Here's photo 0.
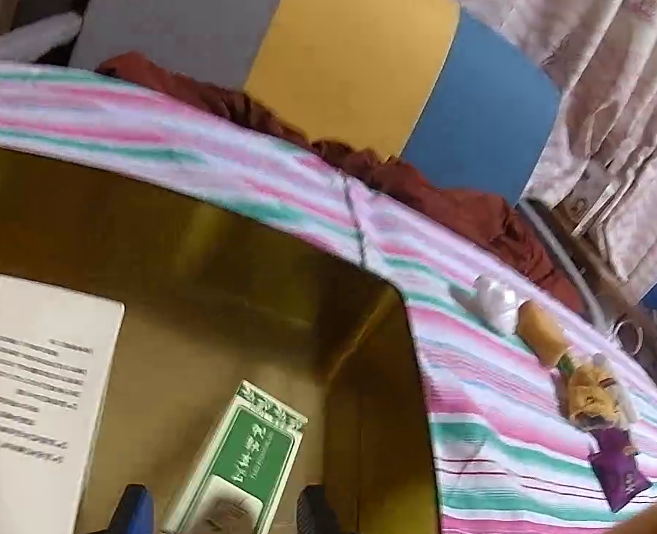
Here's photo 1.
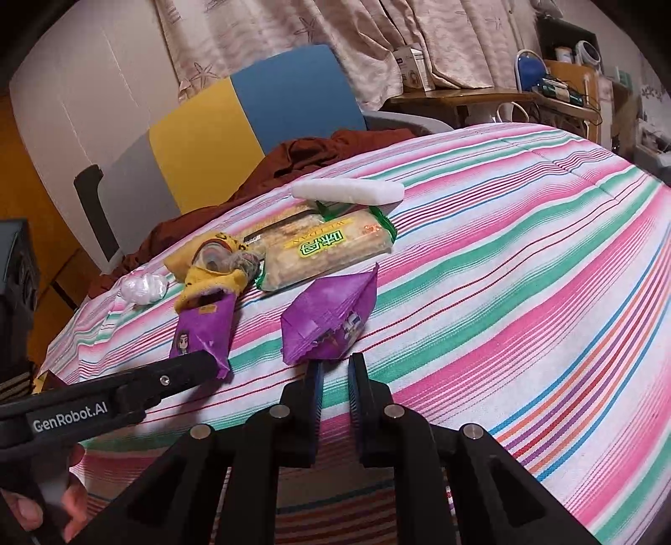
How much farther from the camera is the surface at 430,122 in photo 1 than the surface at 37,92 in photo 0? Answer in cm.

12.5

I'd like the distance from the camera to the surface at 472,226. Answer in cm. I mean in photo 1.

17.1

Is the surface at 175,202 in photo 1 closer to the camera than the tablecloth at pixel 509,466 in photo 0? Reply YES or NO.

NO

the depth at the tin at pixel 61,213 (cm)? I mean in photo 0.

21.0

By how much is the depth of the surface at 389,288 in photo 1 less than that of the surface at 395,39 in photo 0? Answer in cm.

74.6

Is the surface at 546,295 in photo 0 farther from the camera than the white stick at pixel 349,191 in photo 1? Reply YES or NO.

YES

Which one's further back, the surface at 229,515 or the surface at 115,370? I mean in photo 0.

surface at 115,370

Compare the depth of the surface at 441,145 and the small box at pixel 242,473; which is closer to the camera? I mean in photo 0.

small box at pixel 242,473

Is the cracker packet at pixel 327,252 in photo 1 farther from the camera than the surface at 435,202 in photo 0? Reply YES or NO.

NO

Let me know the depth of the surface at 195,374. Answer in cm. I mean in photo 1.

11.7

